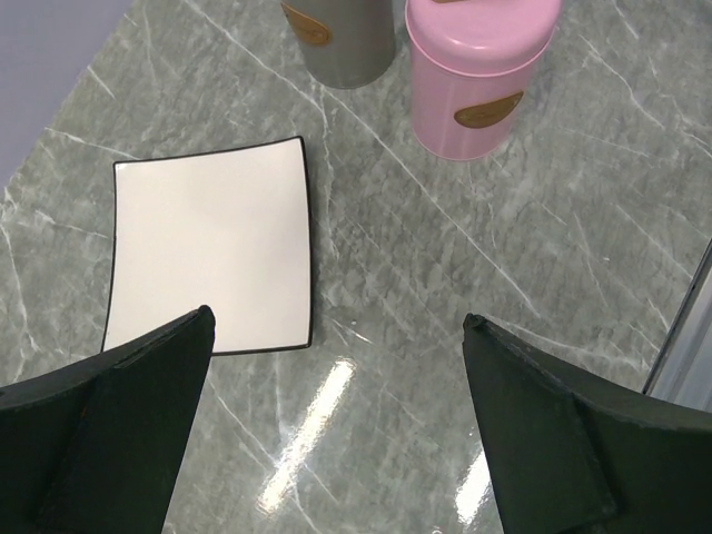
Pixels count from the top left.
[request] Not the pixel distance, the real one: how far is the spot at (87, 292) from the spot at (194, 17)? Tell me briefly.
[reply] Somewhere around 35.1 centimetres.
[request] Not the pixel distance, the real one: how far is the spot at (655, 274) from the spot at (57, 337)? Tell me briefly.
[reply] Somewhere around 60.6 centimetres.
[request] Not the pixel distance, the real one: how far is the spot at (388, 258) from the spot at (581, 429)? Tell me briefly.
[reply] Somewhere around 36.4 centimetres.
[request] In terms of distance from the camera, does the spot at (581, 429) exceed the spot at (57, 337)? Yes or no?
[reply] no
